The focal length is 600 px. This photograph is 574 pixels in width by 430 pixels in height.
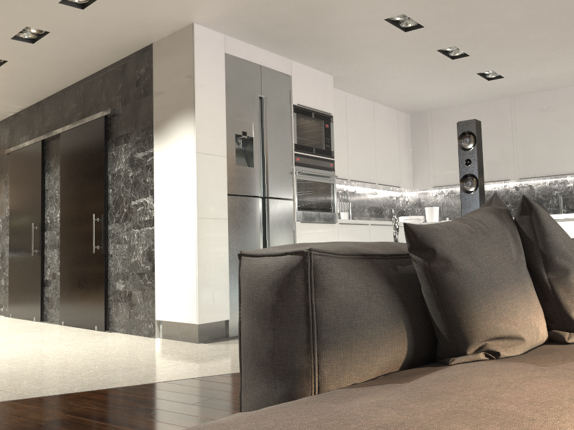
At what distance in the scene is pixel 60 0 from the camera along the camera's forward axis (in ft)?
14.3

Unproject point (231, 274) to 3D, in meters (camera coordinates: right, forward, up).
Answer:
(-0.44, 4.96, -0.48)

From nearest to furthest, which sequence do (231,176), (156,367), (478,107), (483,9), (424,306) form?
(424,306) → (156,367) → (483,9) → (231,176) → (478,107)

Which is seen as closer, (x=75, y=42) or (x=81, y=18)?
(x=81, y=18)

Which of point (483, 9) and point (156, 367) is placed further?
point (483, 9)

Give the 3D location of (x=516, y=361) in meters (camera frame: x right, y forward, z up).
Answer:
(0.48, 1.23, -0.31)

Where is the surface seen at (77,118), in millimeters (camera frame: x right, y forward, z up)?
(-2135, 6348, 989)

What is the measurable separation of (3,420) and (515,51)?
502 cm

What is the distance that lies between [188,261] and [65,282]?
2.21 metres

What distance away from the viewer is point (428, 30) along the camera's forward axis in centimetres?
497

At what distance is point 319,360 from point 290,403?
0.62 feet

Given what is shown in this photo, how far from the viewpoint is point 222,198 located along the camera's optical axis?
4917mm

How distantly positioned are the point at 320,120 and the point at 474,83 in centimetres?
193

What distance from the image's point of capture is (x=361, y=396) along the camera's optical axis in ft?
3.53

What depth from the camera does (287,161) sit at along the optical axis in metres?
5.60

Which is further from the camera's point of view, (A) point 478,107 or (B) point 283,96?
(A) point 478,107

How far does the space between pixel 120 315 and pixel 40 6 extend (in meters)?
2.65

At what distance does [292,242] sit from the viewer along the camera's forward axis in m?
5.59

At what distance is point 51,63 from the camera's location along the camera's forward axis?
577 cm

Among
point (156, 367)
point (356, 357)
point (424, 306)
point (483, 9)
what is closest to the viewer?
point (356, 357)

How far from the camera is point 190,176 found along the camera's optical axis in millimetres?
4772

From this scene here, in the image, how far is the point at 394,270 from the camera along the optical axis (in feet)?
4.66

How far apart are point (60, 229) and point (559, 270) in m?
5.85
